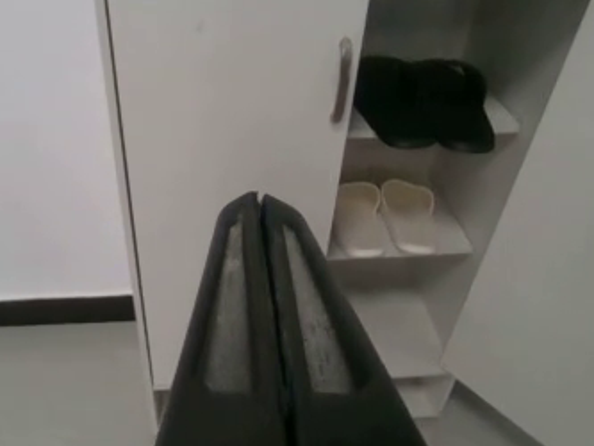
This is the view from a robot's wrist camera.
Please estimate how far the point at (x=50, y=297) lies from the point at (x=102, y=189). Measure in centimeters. 24.2 centimetres
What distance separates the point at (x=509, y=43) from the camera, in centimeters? 68.0 centimetres
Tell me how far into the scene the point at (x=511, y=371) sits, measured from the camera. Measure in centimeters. 76.0 centimetres
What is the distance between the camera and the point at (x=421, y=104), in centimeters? 65.6 centimetres
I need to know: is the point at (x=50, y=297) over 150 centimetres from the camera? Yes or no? No
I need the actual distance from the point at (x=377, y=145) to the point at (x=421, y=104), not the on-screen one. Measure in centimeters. 19.2 centimetres
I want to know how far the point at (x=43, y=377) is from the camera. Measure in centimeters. 89.1 centimetres
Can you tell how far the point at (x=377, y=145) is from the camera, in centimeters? 84.7 centimetres
